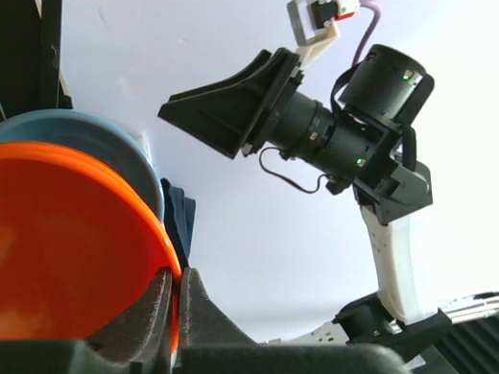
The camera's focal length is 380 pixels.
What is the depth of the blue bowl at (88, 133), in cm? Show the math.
True span ≈ 8.8 cm
Edges: (7, 119), (159, 181)
Apparent span = √((159 − 7)² + (181 − 119)²) = 164 px
Distance from the camera = focal length × true span ÷ apparent span = 380 × 8.8 ÷ 164 = 20.4 cm
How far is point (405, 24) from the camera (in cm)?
64.3
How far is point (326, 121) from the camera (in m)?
0.365
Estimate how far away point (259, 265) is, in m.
0.846
